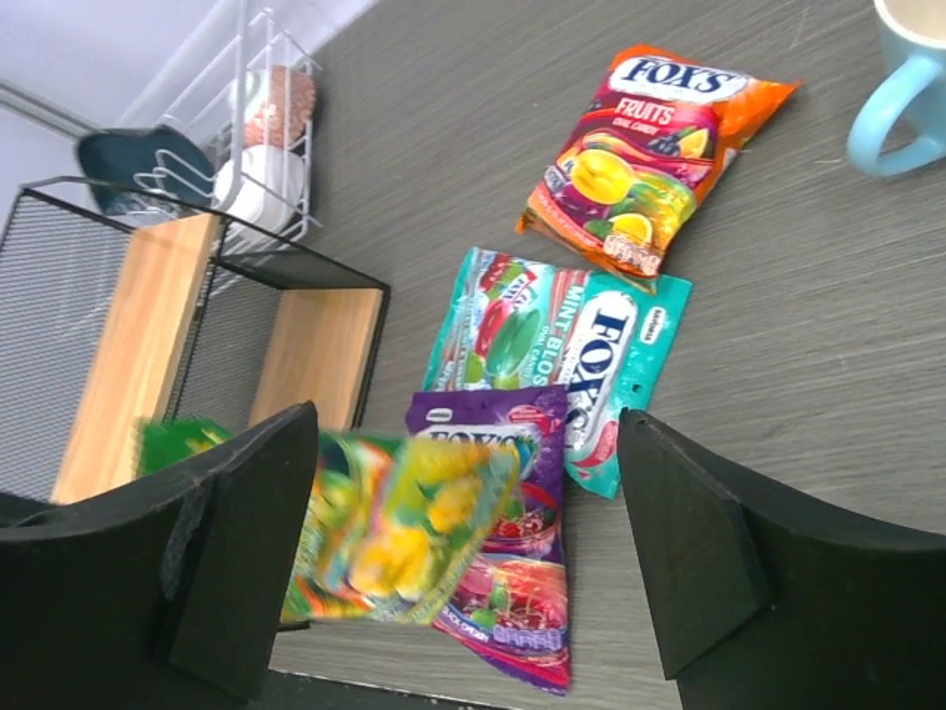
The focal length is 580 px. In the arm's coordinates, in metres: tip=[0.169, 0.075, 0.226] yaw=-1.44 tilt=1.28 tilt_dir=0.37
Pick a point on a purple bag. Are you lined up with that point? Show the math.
Purple bag: at (507, 610)
Where the gripper would land if lowered straight down: (721, 489)
Gap right in the picture: about -0.120 m
Gap up in the picture: about -0.064 m
Picture right, in the arm's axes = (cos(yaw), sin(yaw)) = (cos(-1.44), sin(-1.44)) = (0.130, -0.991)
Picture up, in the arm's axes = (-sin(yaw), cos(yaw)) = (0.991, 0.130)
Move = gap right * picture right + gap up * picture up = -0.120 * (0.130, -0.991) + (-0.064) * (0.991, 0.130) = (-0.079, 0.111) m
Goal = tip + move = (0.169, 0.075) + (-0.079, 0.111) = (0.090, 0.186) m
Length of the move = sqrt((-0.079)^2 + 0.111^2) = 0.136 m
Lined up (within 0.02 m)? 0.136 >= 0.02, so no
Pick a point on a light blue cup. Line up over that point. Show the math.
Light blue cup: at (911, 95)
Where the gripper would land if lowered straight down: (721, 489)
Gap right in the picture: about 0.114 m
Gap up in the picture: about 0.130 m
Picture right, in the arm's axes = (cos(yaw), sin(yaw)) = (cos(-1.44), sin(-1.44)) = (0.130, -0.991)
Picture up, in the arm's axes = (-sin(yaw), cos(yaw)) = (0.991, 0.130)
Move = gap right * picture right + gap up * picture up = 0.114 * (0.130, -0.991) + 0.130 * (0.991, 0.130) = (0.144, -0.096) m
Goal = tip + move = (0.169, 0.075) + (0.144, -0.096) = (0.313, -0.021) m
Length of the move = sqrt(0.144^2 + (-0.096)^2) = 0.173 m
Lined up before the move (within 0.02 m)? 0.173 >= 0.02, so no
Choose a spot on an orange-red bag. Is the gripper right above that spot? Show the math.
Orange-red bag: at (668, 119)
Where the gripper would land if lowered straight down: (721, 489)
Gap right in the picture: about 0.010 m (measured in the arm's xy plane; from this camera angle, the point appears left of the landing spot)
Gap up in the picture: about 0.207 m
Picture right, in the arm's axes = (cos(yaw), sin(yaw)) = (cos(-1.44), sin(-1.44)) = (0.130, -0.991)
Picture up, in the arm's axes = (-sin(yaw), cos(yaw)) = (0.991, 0.130)
Move = gap right * picture right + gap up * picture up = 0.010 * (0.130, -0.991) + 0.207 * (0.991, 0.130) = (0.206, 0.017) m
Goal = tip + move = (0.169, 0.075) + (0.206, 0.017) = (0.375, 0.092) m
Length of the move = sqrt(0.206^2 + 0.017^2) = 0.207 m
Lined up (within 0.02 m)? 0.207 >= 0.02, so no
